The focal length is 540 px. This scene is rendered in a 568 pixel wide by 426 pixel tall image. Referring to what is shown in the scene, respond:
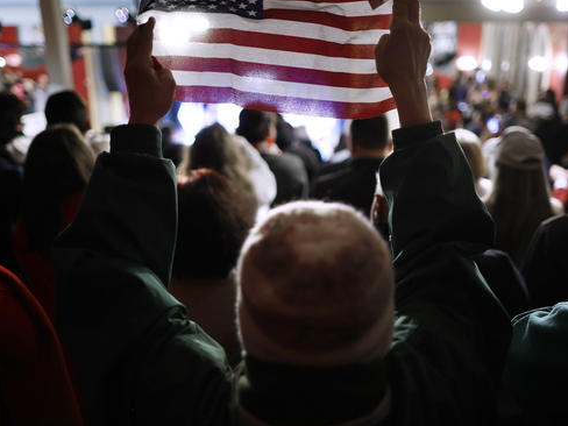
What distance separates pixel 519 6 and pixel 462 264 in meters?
5.44

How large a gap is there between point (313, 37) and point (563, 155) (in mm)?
5956

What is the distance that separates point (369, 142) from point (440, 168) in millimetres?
2078

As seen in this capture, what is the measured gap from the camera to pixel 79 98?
131 inches

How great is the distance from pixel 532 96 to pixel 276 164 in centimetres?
1418

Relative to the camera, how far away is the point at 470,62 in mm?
17382

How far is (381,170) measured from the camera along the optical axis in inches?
44.3

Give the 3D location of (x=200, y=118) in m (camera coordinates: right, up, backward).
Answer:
(-1.31, 1.49, -8.47)

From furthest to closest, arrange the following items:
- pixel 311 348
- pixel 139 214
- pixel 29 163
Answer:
pixel 29 163 > pixel 139 214 > pixel 311 348

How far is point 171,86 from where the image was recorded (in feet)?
3.87

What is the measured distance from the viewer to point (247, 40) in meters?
1.94

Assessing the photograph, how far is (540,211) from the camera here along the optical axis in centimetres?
257

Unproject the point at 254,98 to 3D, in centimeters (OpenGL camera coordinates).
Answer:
(-11, 43, -203)

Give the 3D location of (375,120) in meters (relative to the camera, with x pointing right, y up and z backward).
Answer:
(0.52, 0.53, -3.05)

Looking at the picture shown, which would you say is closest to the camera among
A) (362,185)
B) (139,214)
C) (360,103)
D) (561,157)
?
(139,214)

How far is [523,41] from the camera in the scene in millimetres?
16753

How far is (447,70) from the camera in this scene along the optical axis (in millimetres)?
22463

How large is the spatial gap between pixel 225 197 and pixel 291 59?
1.84 feet

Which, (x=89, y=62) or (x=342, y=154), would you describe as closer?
(x=342, y=154)

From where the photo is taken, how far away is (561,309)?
3.64ft

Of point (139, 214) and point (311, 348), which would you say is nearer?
point (311, 348)

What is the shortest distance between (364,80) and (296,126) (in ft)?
18.7

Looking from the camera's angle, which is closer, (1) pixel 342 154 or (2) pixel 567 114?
(1) pixel 342 154
